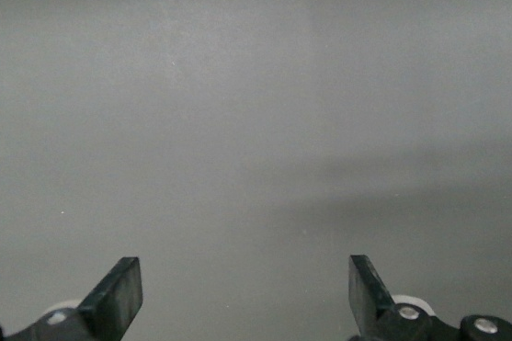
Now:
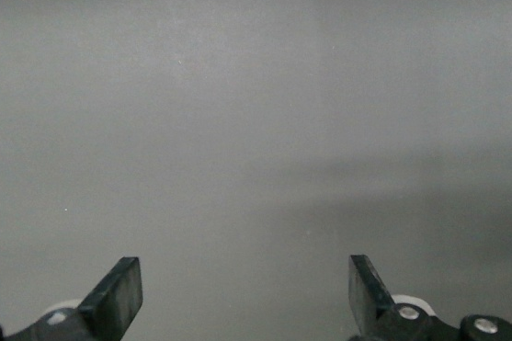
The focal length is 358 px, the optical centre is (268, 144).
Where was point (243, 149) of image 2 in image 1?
[238, 149]
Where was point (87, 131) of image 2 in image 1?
[82, 134]
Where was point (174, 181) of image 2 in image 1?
[169, 182]
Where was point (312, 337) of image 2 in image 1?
[311, 337]
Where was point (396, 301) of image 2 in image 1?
on the gripper
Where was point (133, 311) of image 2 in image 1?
on the gripper
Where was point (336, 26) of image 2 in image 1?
[329, 25]
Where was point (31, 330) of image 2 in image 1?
on the gripper
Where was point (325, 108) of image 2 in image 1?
[320, 107]
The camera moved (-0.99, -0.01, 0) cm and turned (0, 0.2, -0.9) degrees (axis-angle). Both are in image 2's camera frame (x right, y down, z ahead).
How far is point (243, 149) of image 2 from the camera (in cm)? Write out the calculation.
Match in image 1: (238, 149)
Lens distortion: small
Corrected for the turn = (238, 149) rotated by (0, -0.2, 0.9) degrees = (237, 149)
Shift in x = 237 − 243 = -6 px, too small to triangulate
Depth ≈ 55.0 cm
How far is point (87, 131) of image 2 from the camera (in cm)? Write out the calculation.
Match in image 1: (82, 134)
Lens distortion: small
Corrected for the turn = (82, 134) rotated by (0, -0.2, 0.9) degrees = (81, 131)
Shift in x = 81 − 87 = -6 px, too small to triangulate
Depth ≈ 54.7 cm
